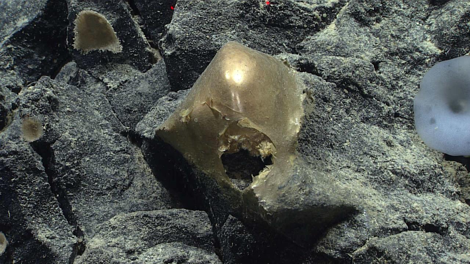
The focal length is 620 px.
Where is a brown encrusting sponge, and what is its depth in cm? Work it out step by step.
Position in the image: (94, 33)
Endpoints: (75, 19), (120, 51)
Apparent size = sqrt((120 - 75)**2 + (51 - 19)**2) = 55 px
Actual size ~ 5.7 cm
Depth = focal length * actual size / apparent size = 620 * 5.7 / 55 = 64.3 cm
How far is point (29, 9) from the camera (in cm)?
68.4
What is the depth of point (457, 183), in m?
0.53
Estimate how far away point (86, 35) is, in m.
0.64
